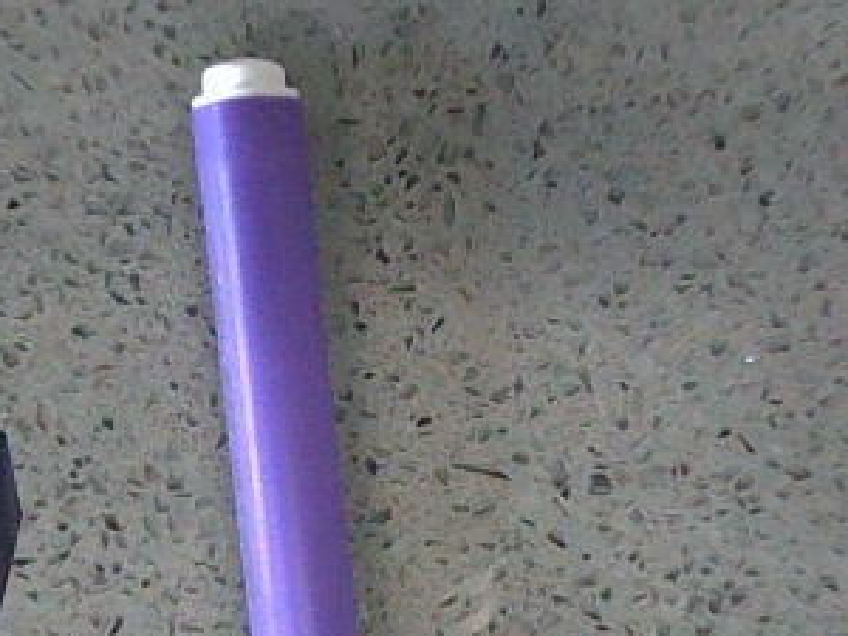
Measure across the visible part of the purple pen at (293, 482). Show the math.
Real span: about 1.4 cm
Opposite edges: (236, 489), (340, 478)
Apparent span = sqrt((340 - 236)^2 + (489 - 478)^2) = 105 px
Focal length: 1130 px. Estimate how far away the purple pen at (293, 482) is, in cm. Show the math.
Depth = focal length * real span / apparent span = 1130 * 1.4 / 105 = 15.1 cm
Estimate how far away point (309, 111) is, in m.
0.17
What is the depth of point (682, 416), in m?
0.16
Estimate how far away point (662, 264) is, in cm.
16.3
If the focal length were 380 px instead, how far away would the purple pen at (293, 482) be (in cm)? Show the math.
Depth = focal length * real span / apparent span = 380 * 1.4 / 105 = 5.1 cm
